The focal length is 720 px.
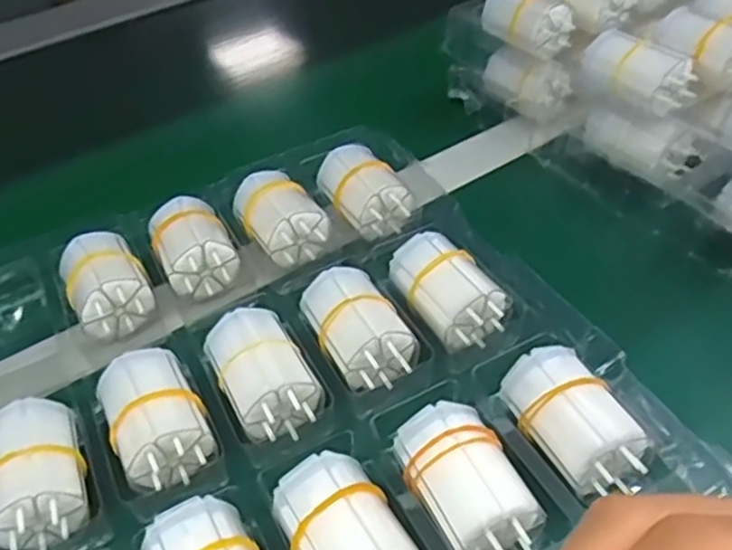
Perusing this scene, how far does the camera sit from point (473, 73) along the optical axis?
19.84 inches

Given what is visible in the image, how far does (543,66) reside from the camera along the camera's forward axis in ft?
1.601

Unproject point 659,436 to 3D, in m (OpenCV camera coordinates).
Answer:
(0.125, 0.069, 0.306)

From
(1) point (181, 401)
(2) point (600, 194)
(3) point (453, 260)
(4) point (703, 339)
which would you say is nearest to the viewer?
(1) point (181, 401)

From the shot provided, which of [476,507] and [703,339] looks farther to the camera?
[703,339]

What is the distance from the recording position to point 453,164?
0.506 meters

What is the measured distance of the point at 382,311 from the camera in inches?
13.59

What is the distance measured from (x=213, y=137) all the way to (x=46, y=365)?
190.6 centimetres

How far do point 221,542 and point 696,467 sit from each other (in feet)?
0.620

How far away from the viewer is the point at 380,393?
0.342 m

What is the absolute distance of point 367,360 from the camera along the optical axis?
0.330m

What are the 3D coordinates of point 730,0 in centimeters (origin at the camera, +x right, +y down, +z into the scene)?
(23.9, -18.0, 47.1)

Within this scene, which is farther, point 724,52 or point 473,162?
point 473,162

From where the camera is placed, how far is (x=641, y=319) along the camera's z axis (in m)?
0.419

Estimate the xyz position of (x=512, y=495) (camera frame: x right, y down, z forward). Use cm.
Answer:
(5.5, 8.3, 27.1)

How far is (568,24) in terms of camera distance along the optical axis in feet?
1.575

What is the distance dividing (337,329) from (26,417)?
0.466ft

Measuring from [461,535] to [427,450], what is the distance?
35 millimetres

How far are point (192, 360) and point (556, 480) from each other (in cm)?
17.4

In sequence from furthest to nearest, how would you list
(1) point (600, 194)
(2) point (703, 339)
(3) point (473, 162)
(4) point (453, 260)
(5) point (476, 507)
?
(3) point (473, 162), (1) point (600, 194), (2) point (703, 339), (4) point (453, 260), (5) point (476, 507)

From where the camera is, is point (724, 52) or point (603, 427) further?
point (724, 52)

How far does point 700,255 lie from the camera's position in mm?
394

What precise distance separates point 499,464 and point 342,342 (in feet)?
0.308
